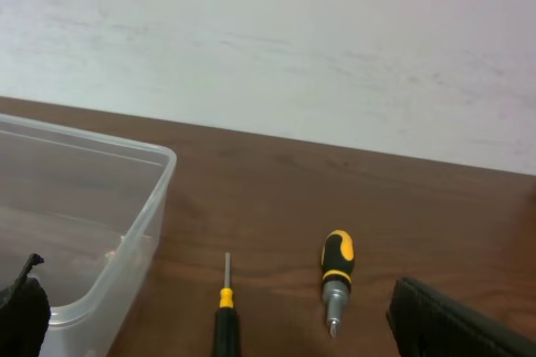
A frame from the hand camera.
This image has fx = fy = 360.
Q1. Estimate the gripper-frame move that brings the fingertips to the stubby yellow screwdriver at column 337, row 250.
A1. 11.6 cm right, then 13.6 cm down, then 21.2 cm forward

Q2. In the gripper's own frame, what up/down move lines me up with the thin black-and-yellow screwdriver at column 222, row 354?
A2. 15.1 cm down

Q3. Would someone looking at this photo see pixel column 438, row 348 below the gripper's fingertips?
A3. yes

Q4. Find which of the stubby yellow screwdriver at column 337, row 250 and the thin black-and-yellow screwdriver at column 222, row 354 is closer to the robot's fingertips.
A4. the thin black-and-yellow screwdriver

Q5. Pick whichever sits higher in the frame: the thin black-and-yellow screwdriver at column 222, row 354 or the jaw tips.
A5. the jaw tips

